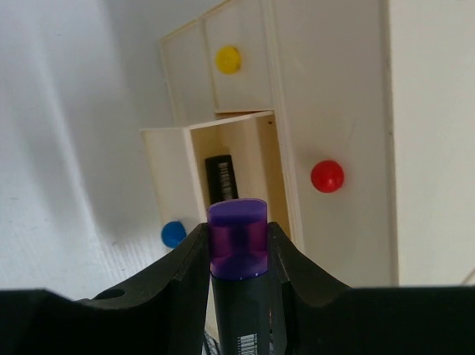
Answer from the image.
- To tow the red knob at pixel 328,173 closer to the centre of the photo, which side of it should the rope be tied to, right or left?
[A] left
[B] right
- A
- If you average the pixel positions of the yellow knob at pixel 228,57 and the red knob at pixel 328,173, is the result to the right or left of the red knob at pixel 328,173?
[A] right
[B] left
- B
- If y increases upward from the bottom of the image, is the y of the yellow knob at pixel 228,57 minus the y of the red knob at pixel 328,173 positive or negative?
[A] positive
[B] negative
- A
